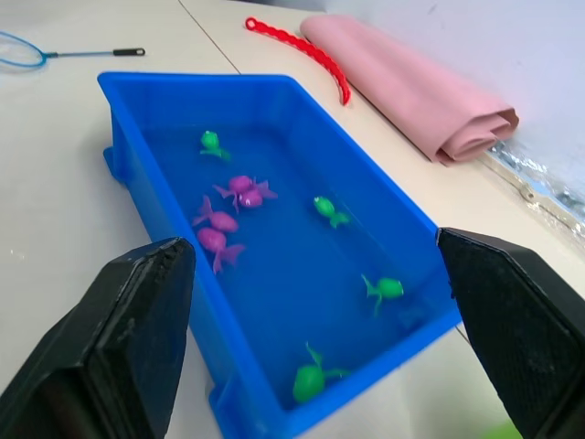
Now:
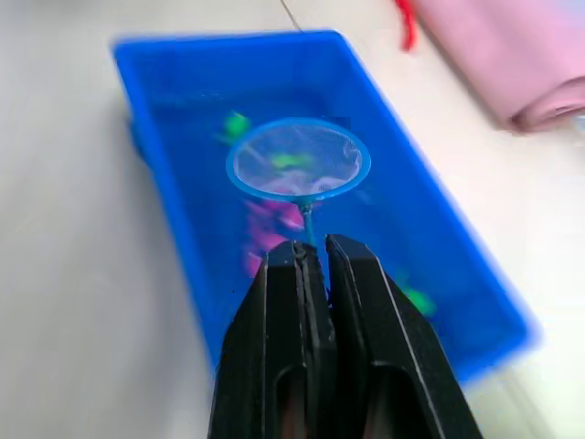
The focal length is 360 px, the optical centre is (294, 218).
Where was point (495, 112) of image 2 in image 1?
[424, 151]
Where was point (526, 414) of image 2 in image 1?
hidden
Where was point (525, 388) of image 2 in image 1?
hidden
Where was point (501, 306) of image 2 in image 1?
hidden
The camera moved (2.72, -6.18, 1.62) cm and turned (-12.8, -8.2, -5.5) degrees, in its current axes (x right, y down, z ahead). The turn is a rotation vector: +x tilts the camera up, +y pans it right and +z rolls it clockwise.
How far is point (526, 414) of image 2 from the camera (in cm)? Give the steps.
Same point in image 1: hidden, so can't triangulate
Depth by eye ~ 28.6 cm
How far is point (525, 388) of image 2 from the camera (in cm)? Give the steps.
Same point in image 1: hidden, so can't triangulate
Depth by eye ~ 29.5 cm
